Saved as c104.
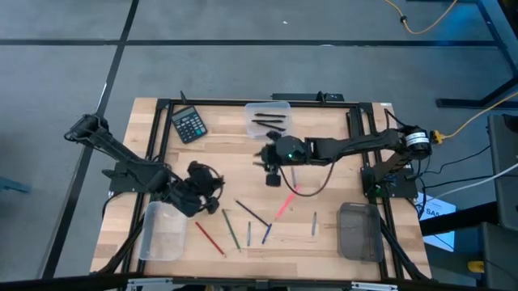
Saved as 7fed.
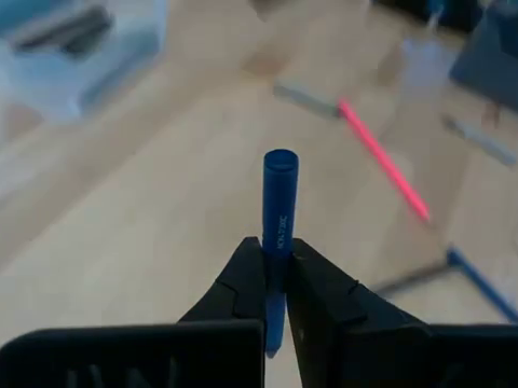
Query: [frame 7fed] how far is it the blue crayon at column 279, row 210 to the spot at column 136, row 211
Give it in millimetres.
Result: 231
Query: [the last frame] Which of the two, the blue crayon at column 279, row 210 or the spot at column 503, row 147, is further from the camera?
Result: spot at column 503, row 147
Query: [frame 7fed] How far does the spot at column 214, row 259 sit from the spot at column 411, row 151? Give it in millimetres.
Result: 245
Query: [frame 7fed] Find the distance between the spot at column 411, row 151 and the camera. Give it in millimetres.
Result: 383
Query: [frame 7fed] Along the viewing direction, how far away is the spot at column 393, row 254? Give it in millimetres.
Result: 307
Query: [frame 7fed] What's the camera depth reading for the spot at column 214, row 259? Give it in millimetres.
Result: 278
